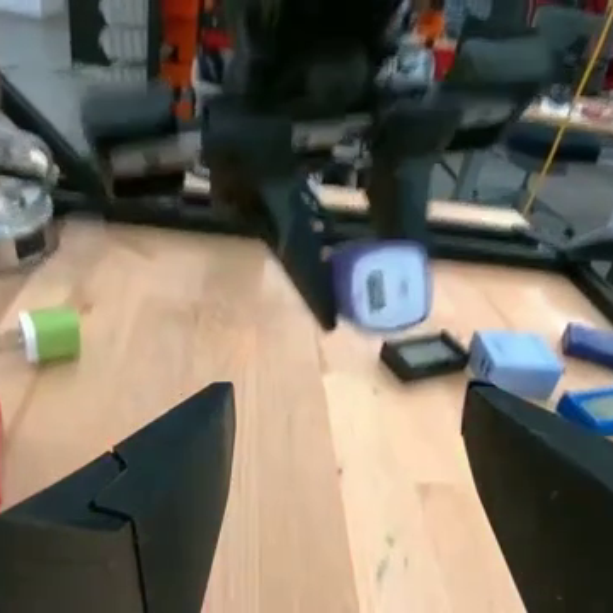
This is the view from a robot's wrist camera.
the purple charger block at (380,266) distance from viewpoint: 18.5 cm.
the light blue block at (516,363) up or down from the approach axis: Down.
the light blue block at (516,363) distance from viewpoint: 39.1 cm.
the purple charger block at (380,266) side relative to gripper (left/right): Right.
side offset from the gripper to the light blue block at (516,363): 14.8 cm right.
